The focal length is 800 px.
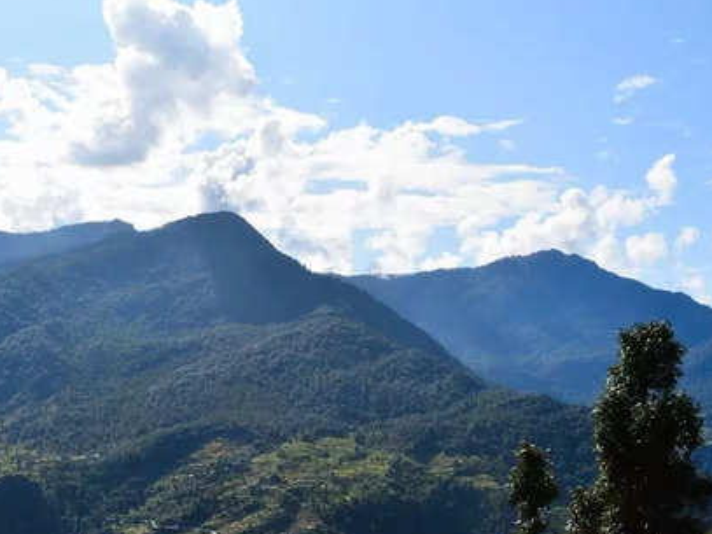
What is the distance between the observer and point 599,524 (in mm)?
30086

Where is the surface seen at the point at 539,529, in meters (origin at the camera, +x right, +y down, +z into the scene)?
(7.67, 10.98, 32.24)

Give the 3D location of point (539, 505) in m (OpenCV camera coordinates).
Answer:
(8.06, 10.46, 33.92)

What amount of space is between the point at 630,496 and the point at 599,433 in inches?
101

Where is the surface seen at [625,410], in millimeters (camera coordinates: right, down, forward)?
(10112, 5411, 29127)

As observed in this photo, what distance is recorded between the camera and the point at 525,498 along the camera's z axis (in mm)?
34147

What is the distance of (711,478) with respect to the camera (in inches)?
1062

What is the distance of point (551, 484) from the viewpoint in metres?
34.2

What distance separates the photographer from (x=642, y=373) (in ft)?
95.5

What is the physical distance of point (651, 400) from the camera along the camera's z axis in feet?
95.7

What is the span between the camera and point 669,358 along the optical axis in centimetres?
2882

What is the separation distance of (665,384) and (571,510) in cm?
685

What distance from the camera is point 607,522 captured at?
93.9 feet

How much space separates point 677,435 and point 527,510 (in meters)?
8.57

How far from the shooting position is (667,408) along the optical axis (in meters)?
28.1
